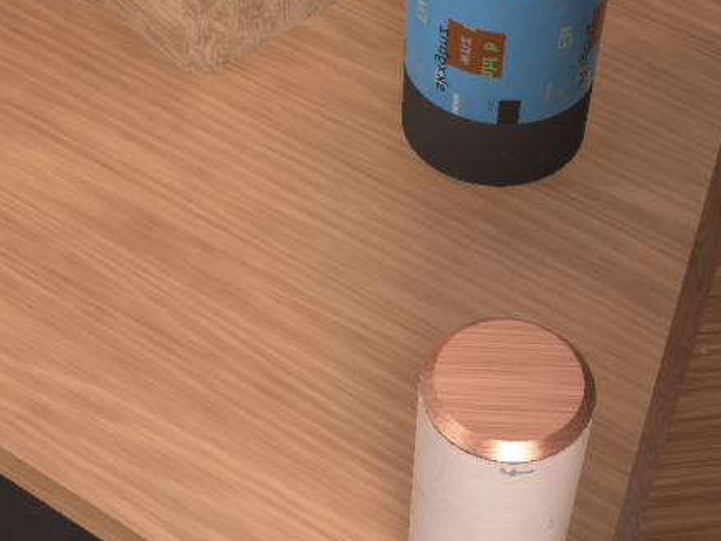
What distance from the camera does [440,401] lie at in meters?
0.43

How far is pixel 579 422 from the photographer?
0.43 meters

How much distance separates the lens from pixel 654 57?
73.2 cm

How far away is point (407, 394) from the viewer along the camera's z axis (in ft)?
1.96

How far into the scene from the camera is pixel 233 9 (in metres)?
0.70

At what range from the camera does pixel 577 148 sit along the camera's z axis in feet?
2.25

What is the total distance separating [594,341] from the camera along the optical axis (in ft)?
2.02

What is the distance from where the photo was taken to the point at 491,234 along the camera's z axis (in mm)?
654
